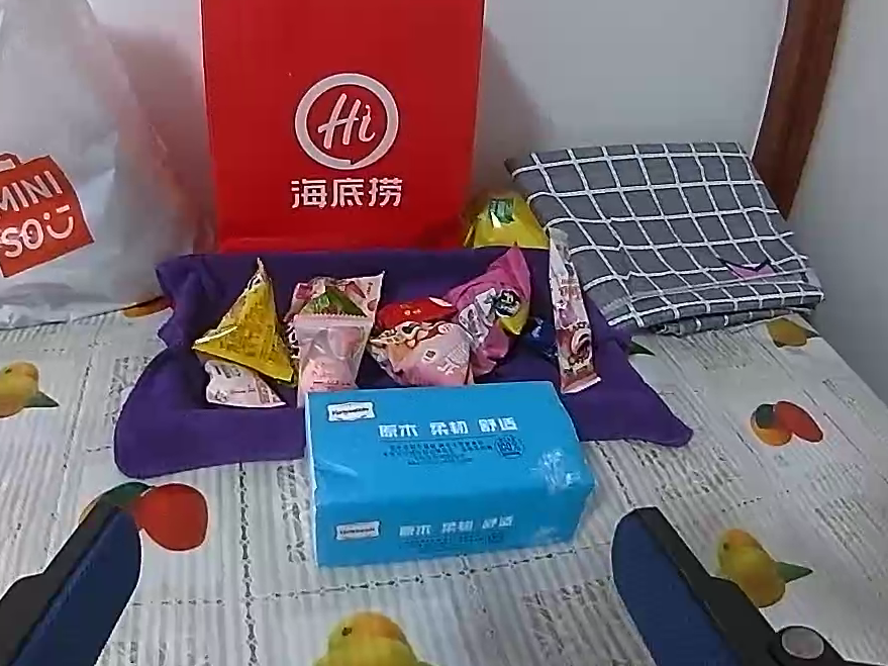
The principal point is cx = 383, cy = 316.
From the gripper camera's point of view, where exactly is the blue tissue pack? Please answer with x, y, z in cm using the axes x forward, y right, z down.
(31.5, 2.3, 6.7)
